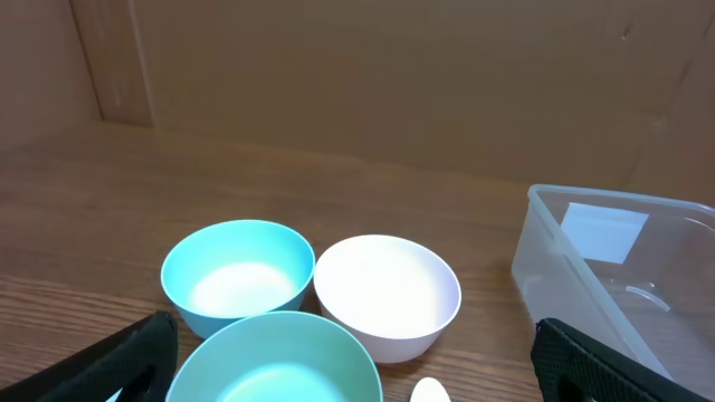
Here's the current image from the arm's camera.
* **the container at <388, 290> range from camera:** 13.5 inches
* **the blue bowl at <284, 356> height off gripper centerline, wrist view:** Down 5.5 inches
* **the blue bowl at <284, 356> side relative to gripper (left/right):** Left
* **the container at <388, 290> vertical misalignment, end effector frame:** Down 6.0 inches
